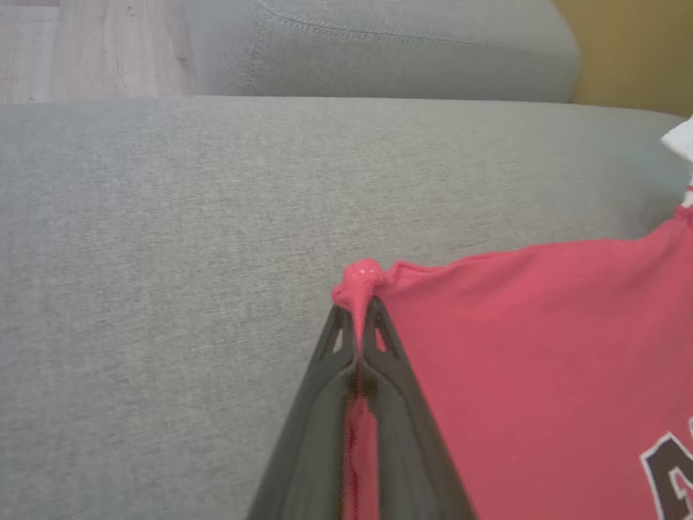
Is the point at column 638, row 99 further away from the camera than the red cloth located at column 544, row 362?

Yes.

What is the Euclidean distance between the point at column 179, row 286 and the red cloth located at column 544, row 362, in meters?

They're about 0.178 m apart.

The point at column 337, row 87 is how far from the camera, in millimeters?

Close to 422 mm.

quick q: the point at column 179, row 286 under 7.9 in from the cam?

Yes.

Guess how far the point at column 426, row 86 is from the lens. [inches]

The point at column 426, row 86 sits about 18.1 in away.

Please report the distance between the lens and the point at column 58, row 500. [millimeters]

It's roughly 114 mm from the lens.

